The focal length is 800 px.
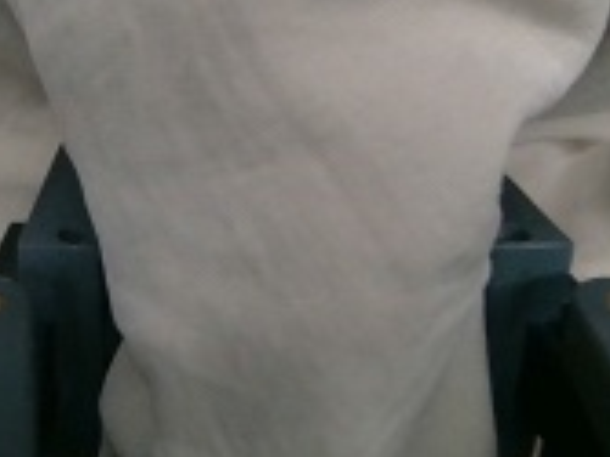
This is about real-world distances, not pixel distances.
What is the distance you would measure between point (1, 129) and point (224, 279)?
0.165ft

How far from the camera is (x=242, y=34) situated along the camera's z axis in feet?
0.203

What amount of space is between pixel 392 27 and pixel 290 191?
0.050 feet

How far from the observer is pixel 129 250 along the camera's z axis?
69mm

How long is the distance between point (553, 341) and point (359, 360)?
0.023 m

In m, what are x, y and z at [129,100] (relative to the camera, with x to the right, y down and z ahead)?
(-0.015, -0.011, 0.066)

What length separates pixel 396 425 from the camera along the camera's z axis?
0.222 feet

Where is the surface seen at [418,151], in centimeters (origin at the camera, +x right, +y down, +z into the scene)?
(0.9, -0.6, 6.4)

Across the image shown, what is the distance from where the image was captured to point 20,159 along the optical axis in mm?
101

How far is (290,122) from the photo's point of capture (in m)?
0.063

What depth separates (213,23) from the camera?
6.2 cm

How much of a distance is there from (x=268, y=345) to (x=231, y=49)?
24mm

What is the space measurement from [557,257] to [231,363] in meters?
0.033

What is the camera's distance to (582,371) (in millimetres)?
71

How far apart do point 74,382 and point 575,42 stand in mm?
56

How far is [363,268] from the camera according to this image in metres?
0.065

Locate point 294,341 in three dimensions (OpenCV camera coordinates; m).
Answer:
(-0.001, 0.009, 0.066)

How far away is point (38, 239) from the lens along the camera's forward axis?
0.074 m
